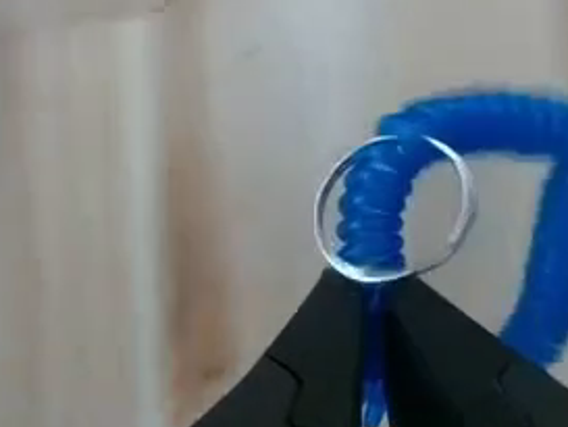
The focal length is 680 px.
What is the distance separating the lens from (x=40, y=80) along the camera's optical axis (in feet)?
0.51

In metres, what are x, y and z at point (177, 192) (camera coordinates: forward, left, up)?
(0.153, 0.024, 0.005)

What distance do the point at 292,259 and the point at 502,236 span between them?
0.05 m

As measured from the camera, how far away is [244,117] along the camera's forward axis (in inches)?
5.99

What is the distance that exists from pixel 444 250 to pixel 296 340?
0.07 meters

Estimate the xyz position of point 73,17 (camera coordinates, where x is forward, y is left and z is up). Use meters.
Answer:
(0.156, 0.049, 0.046)

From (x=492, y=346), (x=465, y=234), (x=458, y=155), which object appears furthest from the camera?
(x=465, y=234)

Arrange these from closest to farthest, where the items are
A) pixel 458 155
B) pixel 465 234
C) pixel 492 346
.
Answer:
pixel 492 346, pixel 458 155, pixel 465 234

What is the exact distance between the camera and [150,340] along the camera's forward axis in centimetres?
15.1

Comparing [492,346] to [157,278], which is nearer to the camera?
[492,346]

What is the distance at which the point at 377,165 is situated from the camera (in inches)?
4.02

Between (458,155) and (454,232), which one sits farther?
(454,232)

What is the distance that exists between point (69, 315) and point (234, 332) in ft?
0.12

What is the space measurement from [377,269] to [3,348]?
0.317 feet

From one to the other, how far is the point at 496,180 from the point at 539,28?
36mm

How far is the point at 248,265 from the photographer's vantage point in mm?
150

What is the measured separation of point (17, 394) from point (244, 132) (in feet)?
0.26

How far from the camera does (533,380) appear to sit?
70 millimetres

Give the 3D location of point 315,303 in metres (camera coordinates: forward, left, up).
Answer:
(0.093, -0.004, -0.012)

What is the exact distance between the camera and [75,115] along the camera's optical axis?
15.5 centimetres

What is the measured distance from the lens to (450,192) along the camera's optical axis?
0.15m

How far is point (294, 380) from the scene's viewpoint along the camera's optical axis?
70mm
